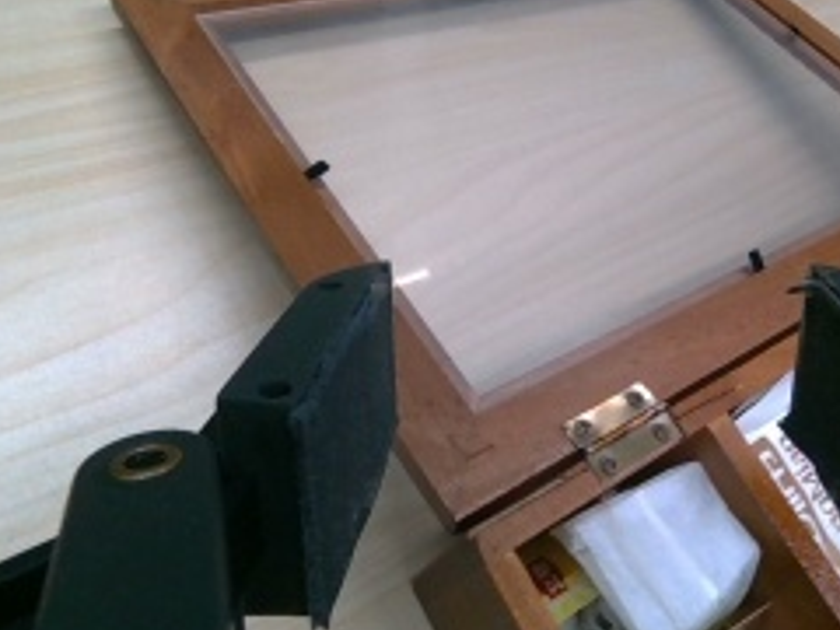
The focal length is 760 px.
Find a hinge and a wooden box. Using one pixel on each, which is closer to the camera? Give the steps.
Hinge: at (624, 428), depth ~ 16.6 cm
Wooden box: at (554, 117), depth ~ 28.4 cm
Comparison: 16.6 < 28.4
Closer: hinge
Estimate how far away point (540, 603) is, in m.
0.140
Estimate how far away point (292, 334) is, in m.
0.083
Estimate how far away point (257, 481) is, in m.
0.072
